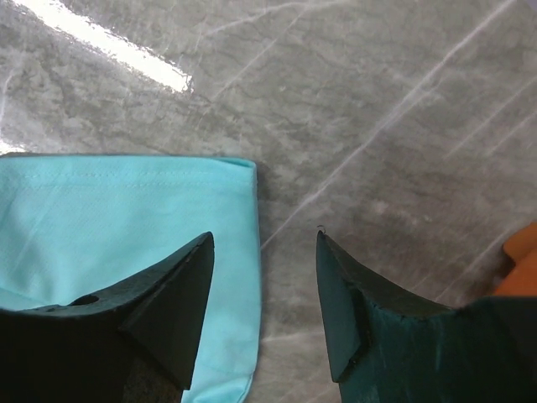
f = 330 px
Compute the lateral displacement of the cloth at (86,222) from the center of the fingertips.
left by 0.10 m
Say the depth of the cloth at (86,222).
0.18 m
